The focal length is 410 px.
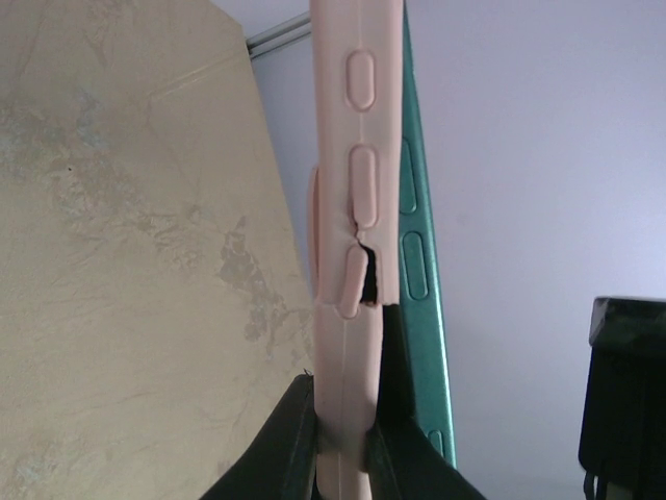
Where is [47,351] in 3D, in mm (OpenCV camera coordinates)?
(-204, 71, 286)

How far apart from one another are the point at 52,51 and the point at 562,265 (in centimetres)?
72.1

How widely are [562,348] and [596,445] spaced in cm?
59.7

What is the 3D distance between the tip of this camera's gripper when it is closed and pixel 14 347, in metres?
0.28

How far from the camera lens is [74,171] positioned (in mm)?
339

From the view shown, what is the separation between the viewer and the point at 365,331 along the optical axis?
0.206 ft

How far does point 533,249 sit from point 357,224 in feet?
2.29

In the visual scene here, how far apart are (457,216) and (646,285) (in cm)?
30.9

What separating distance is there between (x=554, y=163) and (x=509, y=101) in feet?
0.41

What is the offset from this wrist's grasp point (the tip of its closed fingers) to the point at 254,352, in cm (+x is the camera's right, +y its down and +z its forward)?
(-10.5, 9.7, 43.1)

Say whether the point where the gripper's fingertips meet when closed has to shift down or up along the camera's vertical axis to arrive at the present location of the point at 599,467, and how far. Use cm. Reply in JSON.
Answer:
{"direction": "down", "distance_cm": 5.0}

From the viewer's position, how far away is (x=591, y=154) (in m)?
0.63

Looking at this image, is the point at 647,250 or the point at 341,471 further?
the point at 647,250

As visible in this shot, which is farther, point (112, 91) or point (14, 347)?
point (112, 91)

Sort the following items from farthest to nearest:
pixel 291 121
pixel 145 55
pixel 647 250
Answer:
pixel 291 121 > pixel 647 250 > pixel 145 55

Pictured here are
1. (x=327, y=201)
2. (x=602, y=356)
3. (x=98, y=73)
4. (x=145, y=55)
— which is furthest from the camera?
(x=145, y=55)

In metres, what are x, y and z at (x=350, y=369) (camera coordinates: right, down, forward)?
(0.003, 0.019, 0.065)

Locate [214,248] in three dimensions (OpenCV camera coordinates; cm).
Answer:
(-14.6, -0.4, 49.7)

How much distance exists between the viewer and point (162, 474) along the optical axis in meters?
0.35

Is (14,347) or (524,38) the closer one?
(14,347)

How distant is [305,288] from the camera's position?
71.8 centimetres

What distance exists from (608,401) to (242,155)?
0.56 m

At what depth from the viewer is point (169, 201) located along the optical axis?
440 millimetres

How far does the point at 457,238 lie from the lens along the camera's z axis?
71.2cm

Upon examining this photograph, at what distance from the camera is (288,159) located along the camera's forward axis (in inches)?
30.89

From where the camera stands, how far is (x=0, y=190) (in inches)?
11.09

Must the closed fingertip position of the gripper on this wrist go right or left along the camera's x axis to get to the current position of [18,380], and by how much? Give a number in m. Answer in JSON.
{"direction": "left", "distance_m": 0.210}
